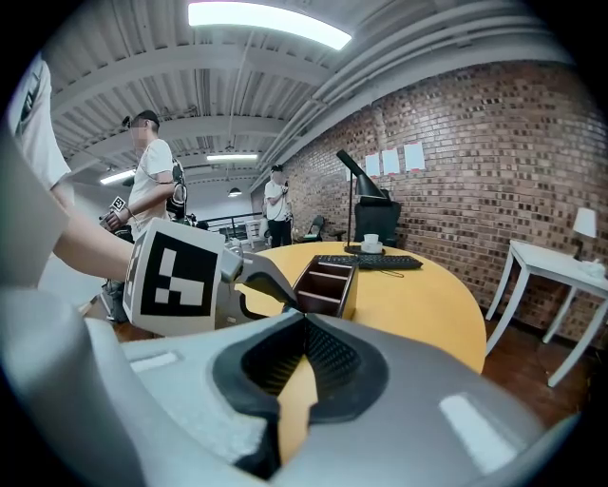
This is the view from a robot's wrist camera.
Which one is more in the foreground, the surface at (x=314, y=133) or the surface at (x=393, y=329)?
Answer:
The surface at (x=393, y=329).
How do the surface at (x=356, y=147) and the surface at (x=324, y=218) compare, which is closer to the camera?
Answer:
The surface at (x=356, y=147).
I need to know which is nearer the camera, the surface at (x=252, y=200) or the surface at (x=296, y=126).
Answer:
The surface at (x=296, y=126).
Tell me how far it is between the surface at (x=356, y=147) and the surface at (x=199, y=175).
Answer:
507 cm.
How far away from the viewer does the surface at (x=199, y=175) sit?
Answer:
404 cm.
